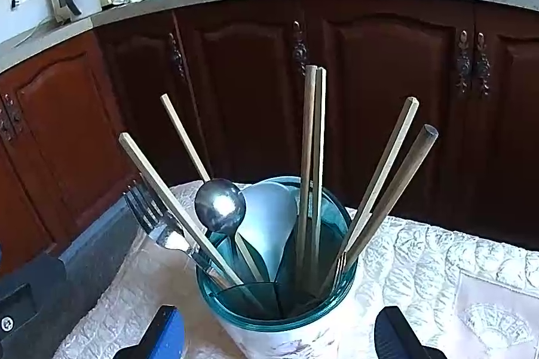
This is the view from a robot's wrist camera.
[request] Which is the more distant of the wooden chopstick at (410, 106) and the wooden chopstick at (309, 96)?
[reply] The wooden chopstick at (309, 96)
